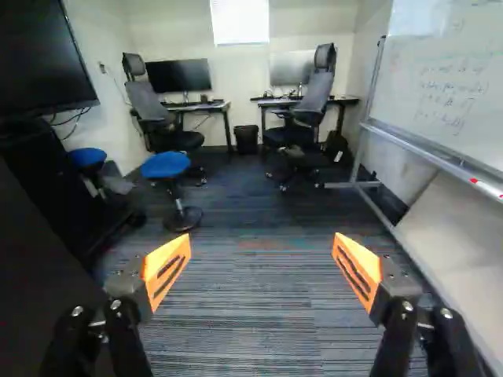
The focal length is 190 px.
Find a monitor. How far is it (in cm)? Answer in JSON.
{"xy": [168, 75], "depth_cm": 249.2}
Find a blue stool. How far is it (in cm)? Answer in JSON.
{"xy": [161, 169], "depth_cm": 124.8}
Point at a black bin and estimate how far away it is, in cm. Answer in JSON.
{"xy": [247, 133], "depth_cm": 285.7}
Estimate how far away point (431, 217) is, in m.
1.099
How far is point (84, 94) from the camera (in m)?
1.367
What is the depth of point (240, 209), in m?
1.753
